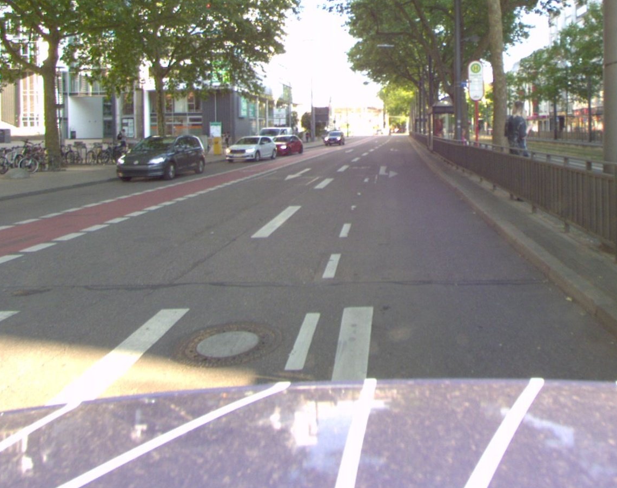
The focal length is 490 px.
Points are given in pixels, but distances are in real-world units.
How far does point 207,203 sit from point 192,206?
53 centimetres

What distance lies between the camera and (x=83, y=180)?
1863 cm

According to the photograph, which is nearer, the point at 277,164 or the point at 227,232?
the point at 227,232

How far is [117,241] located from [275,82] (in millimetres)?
72130

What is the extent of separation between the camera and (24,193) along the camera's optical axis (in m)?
15.2

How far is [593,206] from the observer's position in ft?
16.5

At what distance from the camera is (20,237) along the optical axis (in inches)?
364

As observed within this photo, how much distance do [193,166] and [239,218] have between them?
10706mm

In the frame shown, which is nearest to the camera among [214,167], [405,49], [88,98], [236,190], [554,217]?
[554,217]

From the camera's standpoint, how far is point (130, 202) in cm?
1311

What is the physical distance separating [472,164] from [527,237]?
6292 mm

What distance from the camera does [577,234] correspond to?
566 centimetres

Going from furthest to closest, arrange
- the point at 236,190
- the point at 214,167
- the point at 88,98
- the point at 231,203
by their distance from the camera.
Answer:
the point at 88,98 → the point at 214,167 → the point at 236,190 → the point at 231,203

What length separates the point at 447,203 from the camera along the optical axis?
10.6m

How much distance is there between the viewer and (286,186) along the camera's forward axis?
15.2 metres

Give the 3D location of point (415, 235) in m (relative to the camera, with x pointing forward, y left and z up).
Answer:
(7.74, -1.70, 0.14)

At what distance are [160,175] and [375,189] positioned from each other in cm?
799

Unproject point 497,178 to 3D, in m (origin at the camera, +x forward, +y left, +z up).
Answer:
(9.66, -3.89, 1.29)

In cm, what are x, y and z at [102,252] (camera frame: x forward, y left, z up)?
(787, 296, -5)

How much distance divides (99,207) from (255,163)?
14.9m

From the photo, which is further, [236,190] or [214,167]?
[214,167]

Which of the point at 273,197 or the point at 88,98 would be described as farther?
the point at 88,98

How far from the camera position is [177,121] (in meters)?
60.8
